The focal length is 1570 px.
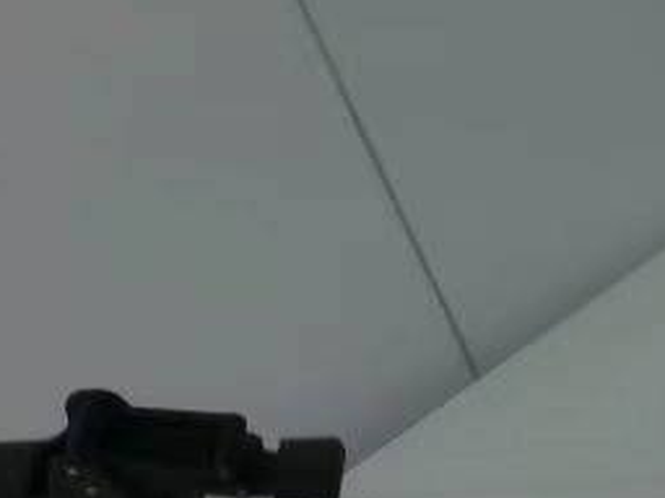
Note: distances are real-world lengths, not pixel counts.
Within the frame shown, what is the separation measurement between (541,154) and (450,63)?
10.5 centimetres

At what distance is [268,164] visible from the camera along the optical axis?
1108 mm

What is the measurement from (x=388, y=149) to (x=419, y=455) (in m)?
0.260

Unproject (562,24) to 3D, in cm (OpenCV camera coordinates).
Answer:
(18.5, -18.1, 125.6)

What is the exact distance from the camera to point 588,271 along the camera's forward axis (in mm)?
1235

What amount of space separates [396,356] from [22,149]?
30.7 cm

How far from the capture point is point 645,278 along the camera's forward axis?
118.9 centimetres

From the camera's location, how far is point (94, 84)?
1.051 metres

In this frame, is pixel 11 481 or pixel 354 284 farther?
pixel 354 284

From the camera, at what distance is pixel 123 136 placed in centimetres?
105.5

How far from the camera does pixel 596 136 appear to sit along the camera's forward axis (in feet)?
4.122

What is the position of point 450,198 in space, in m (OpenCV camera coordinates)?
(0.089, -0.038, 1.180)

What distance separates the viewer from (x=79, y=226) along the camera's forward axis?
103.2 cm

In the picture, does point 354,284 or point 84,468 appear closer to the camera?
point 84,468

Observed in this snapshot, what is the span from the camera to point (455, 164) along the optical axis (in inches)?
46.69

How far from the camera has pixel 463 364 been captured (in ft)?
3.819

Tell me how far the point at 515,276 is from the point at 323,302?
0.170 meters

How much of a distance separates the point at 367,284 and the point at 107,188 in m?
0.206

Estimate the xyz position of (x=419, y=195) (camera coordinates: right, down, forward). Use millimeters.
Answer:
(65, -40, 1166)

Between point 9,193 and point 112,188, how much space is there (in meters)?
0.071
